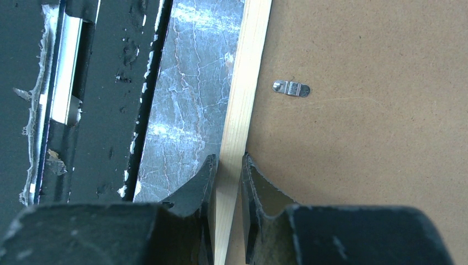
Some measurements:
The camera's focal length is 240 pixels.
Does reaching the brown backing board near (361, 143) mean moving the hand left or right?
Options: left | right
right

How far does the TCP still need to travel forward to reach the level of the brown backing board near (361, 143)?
0.008 m

